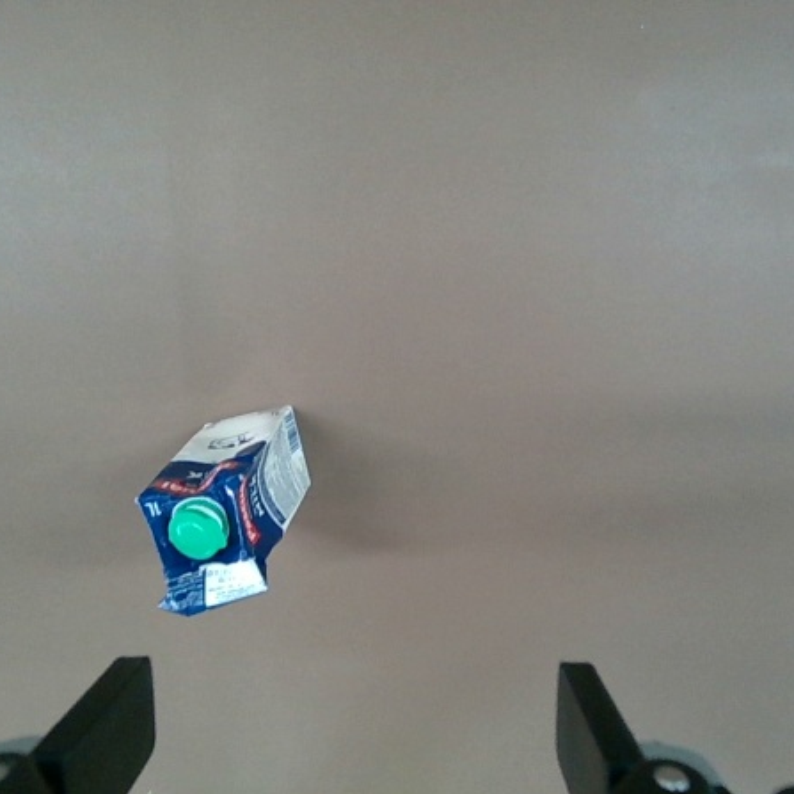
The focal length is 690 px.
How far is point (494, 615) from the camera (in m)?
0.613
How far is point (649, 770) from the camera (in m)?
0.108
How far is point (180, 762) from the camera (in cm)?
64.0
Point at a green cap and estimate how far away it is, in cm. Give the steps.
Position in the image: (199, 524)
Endpoints: (198, 498), (198, 558)
Size in the image = 558 - 498 = 60 px
Physical size ~ 3.4 cm
Distance from the camera = focal length * physical size / size in the image = 690 * 3.4 / 60 = 39.1 cm
